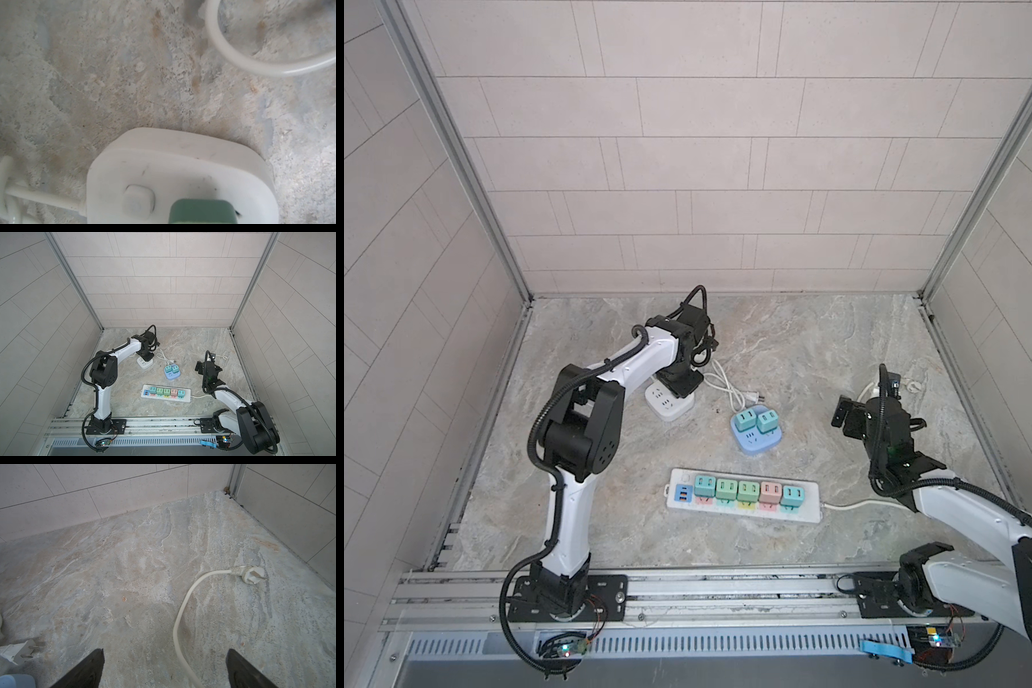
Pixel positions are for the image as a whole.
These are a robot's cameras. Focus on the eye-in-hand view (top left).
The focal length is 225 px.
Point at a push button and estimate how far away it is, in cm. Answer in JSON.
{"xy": [138, 203], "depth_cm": 11.0}
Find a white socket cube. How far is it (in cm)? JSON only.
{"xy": [180, 161], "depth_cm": 10.2}
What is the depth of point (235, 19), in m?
0.11
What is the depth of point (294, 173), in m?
0.13
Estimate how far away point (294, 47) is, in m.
0.11
